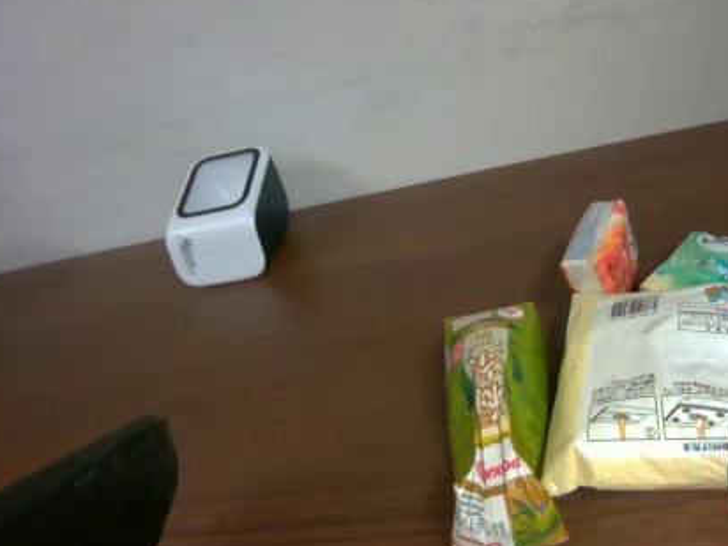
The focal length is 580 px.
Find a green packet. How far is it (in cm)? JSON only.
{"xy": [509, 520], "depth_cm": 22.9}
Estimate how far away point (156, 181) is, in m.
0.644
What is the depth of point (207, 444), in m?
0.359
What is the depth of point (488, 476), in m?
0.235
